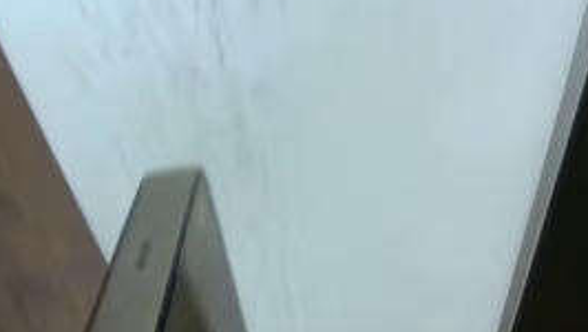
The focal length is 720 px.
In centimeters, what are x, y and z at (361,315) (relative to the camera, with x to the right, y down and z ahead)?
(6.4, 14.2, 68.1)

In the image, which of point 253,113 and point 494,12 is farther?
point 253,113

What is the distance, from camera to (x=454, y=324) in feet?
2.249

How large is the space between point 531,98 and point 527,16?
0.066m

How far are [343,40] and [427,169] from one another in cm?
13.1

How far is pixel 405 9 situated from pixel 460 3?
3.1cm

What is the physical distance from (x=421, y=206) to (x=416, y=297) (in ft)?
0.437

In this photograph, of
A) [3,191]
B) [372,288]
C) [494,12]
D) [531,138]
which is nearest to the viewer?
[494,12]

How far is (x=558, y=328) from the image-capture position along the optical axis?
88.0 centimetres

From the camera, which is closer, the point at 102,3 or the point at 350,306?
the point at 102,3

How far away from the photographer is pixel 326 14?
1.379 ft

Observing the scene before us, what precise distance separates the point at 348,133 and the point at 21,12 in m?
0.223

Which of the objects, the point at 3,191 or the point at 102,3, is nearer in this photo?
the point at 102,3

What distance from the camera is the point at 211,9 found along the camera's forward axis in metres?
0.422

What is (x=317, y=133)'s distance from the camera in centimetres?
49.7

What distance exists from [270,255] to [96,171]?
0.542 ft

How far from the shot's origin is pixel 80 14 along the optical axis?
1.409ft

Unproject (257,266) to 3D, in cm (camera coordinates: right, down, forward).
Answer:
(-3.2, 8.8, 62.7)

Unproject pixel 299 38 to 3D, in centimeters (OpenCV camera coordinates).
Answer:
(0.3, -7.6, 43.4)

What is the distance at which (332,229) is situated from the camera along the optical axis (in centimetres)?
57.8

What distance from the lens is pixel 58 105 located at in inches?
19.22

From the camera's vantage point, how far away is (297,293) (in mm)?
655

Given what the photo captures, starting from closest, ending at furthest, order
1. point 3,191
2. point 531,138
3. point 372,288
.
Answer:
point 3,191, point 531,138, point 372,288
